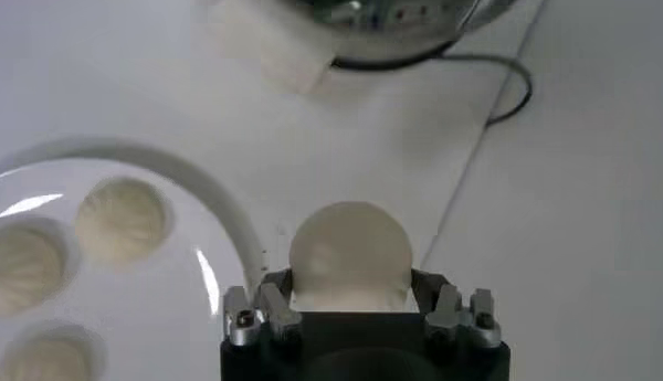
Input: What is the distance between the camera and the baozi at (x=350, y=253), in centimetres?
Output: Approx. 22.5 centimetres.
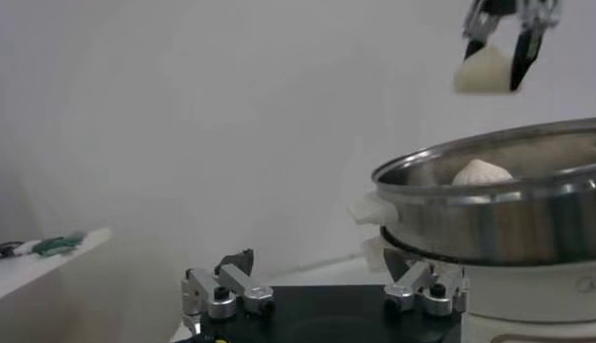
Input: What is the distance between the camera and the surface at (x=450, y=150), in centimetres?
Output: Approx. 50.1 centimetres.
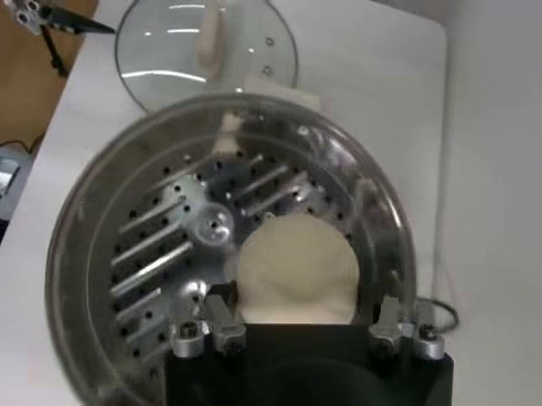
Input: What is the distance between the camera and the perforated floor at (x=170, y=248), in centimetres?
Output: Approx. 35.0 centimetres.
